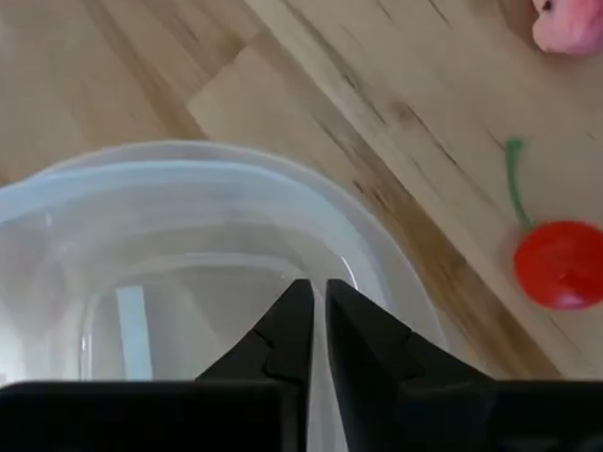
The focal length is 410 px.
Q1. fingers to the red fruit how far
A1. Estimated at 66 mm.

Q2. fingers to the container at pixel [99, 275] how far
A2. Estimated at 98 mm.

